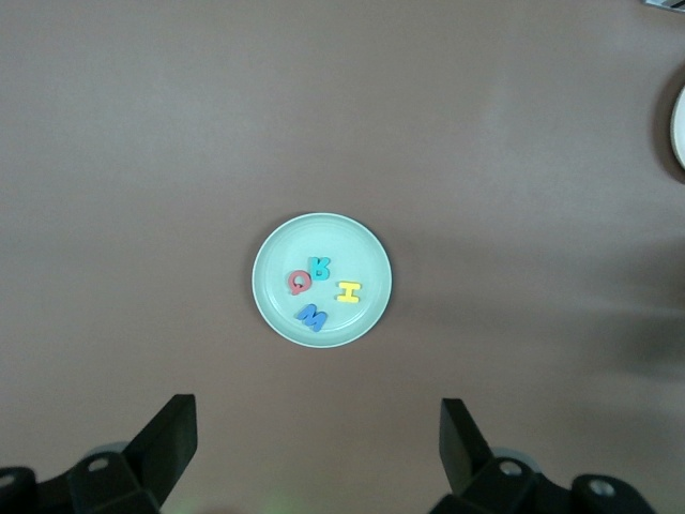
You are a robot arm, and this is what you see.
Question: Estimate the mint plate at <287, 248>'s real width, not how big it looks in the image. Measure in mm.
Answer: About 202 millimetres across.

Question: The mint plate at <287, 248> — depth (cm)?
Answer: Estimated at 60.7 centimetres.

